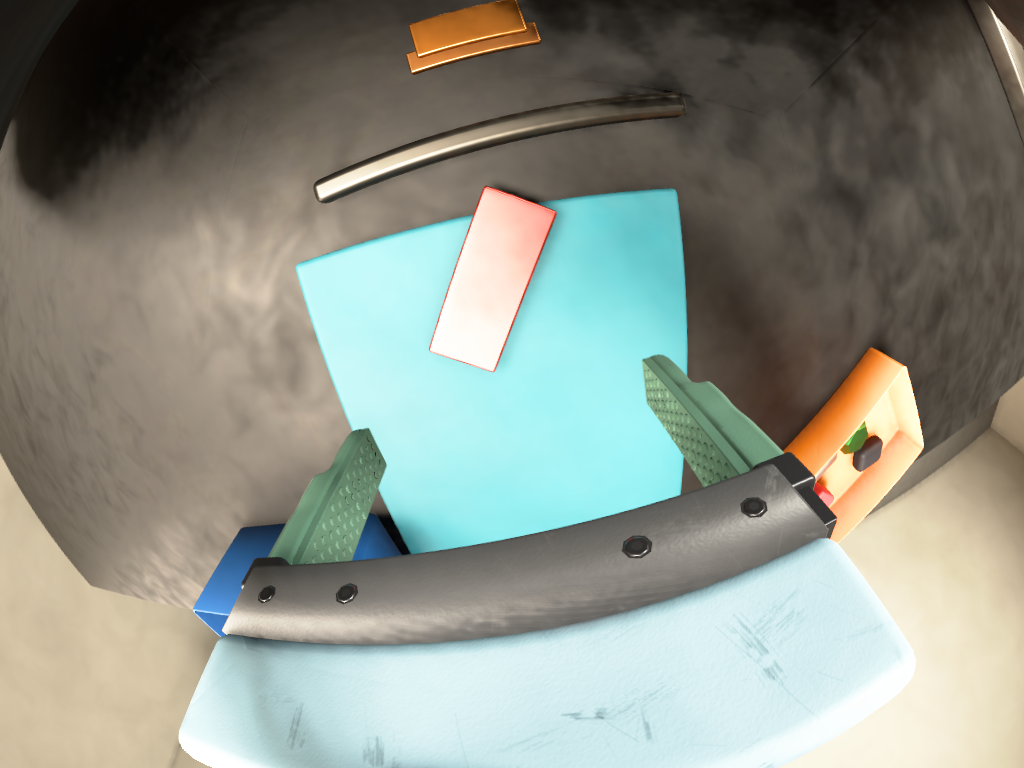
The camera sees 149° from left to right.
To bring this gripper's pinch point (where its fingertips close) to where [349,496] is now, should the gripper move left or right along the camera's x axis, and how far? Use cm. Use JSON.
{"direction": "left", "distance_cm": 5.3}

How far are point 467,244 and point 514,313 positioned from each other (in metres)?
0.056

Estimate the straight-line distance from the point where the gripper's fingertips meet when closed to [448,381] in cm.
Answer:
14.5

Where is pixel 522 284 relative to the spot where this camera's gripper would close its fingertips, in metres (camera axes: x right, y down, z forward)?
(0.009, -0.078, 0.100)

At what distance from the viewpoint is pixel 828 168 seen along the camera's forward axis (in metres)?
0.222

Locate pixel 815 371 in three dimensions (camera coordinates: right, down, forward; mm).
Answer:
(297, -12, 304)

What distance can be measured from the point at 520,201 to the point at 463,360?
115 mm

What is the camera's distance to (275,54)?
18.0cm

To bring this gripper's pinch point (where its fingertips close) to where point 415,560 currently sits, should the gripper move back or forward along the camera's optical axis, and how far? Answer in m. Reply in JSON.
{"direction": "back", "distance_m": 0.088}

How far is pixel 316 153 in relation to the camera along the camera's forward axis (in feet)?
0.722

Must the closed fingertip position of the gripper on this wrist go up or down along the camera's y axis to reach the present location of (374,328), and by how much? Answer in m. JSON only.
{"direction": "up", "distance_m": 0.053}

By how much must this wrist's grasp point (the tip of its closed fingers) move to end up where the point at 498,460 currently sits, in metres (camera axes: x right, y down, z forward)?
(-0.009, 0.051, 0.168)

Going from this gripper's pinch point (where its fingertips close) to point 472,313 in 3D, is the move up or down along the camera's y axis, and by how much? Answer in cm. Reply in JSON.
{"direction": "up", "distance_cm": 6.0}

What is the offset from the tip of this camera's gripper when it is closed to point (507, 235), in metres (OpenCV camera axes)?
(-0.001, -0.107, 0.086)

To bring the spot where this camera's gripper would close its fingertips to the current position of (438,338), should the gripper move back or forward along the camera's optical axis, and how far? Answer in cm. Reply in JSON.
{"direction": "forward", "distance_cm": 11.4}

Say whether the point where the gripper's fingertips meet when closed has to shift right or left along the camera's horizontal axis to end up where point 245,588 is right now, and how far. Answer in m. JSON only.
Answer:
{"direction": "left", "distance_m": 0.055}

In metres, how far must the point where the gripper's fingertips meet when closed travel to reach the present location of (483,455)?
0.173

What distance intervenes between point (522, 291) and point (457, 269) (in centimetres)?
4.5

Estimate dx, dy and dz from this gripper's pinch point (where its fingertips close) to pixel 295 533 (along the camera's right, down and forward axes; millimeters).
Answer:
(-61, 31, -56)

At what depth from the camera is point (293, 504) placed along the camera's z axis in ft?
1.153
